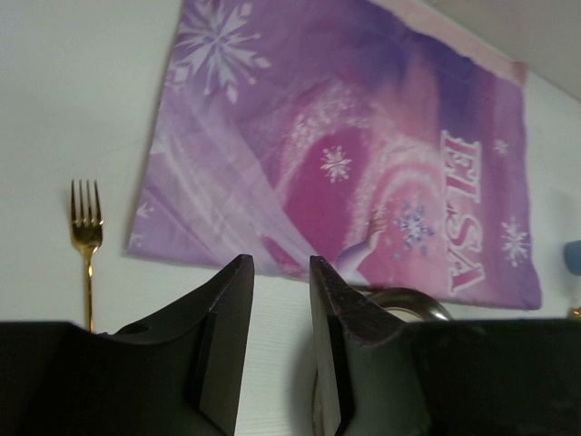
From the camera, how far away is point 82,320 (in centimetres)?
28.7

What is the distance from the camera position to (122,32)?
0.33 metres

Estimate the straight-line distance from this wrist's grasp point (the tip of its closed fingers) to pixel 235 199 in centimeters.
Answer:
21.1

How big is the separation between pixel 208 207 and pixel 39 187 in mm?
137

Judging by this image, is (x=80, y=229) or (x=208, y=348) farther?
(x=80, y=229)

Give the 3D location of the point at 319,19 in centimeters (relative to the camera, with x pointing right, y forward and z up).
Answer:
(3.2, 43.6, 25.2)

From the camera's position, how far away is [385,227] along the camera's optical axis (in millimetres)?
430

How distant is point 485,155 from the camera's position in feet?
1.78

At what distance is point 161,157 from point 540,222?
0.60m

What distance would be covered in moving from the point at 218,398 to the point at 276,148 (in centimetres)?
32.5

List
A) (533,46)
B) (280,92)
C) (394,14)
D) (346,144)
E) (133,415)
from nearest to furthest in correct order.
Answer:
(133,415) < (280,92) < (346,144) < (394,14) < (533,46)

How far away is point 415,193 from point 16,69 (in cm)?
43.3

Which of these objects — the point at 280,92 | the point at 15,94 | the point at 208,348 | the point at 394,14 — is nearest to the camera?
the point at 208,348

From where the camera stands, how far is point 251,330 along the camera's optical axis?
1.143 ft

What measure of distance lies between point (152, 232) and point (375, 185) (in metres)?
0.26

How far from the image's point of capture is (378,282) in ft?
1.32

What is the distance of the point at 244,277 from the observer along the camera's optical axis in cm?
12.0

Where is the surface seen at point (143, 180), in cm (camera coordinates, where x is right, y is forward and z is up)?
(-13.6, 32.3, 3.9)

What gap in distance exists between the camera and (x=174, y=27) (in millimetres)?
357

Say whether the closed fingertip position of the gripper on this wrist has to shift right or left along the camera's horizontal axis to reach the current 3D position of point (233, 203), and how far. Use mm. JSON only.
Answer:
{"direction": "left", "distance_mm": 52}

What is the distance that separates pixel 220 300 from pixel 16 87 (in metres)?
0.32

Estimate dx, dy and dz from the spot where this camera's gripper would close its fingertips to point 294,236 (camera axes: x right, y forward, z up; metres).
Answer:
(0.007, 0.221, 0.002)

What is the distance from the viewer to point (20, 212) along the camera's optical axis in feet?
0.92

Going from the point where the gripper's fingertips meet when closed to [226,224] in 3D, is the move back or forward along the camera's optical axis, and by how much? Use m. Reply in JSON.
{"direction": "forward", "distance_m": 0.191}

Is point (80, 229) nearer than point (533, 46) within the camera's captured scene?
Yes

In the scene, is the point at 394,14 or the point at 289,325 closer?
the point at 289,325

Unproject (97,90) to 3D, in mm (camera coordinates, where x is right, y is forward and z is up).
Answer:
(-176, 317, 120)
